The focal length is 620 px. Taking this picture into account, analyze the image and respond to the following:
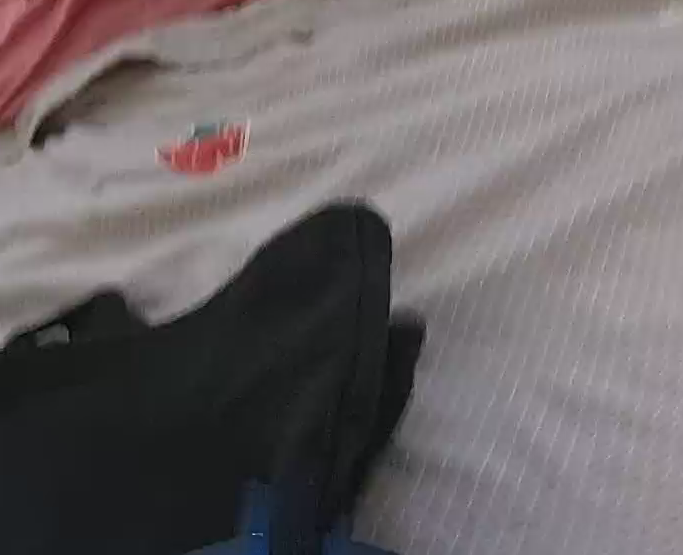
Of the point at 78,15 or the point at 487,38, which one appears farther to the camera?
the point at 78,15

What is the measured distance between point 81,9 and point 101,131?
5.86 inches

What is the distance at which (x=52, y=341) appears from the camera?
0.729 feet

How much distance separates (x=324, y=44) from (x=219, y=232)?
173mm

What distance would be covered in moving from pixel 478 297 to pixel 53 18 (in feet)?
1.496

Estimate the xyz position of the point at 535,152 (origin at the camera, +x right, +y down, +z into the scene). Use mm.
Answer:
(78, -51, 234)

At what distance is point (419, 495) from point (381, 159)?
15.5cm

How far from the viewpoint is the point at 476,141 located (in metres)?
0.252

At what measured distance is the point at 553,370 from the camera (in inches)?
6.47

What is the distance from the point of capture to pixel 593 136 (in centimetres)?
23.1

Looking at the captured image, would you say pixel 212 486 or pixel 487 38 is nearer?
pixel 212 486

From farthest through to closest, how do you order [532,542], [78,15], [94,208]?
[78,15] → [94,208] → [532,542]

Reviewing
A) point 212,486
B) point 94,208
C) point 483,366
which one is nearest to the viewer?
point 212,486

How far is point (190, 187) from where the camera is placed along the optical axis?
291 mm

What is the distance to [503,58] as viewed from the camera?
0.968 feet

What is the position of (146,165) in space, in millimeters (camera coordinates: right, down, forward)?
(-107, -64, 324)

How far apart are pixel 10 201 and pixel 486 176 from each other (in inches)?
12.83

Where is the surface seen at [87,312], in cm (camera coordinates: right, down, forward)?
(-10.7, 1.3, 24.2)

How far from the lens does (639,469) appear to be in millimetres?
133

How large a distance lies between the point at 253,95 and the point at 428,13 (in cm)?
11.8

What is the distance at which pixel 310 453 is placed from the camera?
0.143m

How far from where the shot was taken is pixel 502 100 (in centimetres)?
26.8

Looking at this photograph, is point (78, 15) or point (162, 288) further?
point (78, 15)
